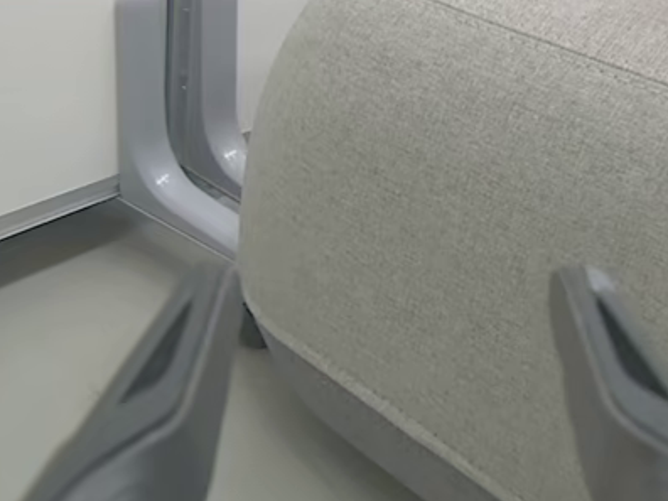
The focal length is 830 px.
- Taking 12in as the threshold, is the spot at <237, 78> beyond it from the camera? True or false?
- true
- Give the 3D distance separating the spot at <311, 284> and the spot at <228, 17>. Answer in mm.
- 342mm
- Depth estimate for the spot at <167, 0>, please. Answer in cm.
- 67.4cm
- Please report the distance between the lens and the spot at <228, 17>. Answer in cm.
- 71.0cm
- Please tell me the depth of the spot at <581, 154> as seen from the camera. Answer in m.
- 0.325m
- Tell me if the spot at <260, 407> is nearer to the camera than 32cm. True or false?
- false
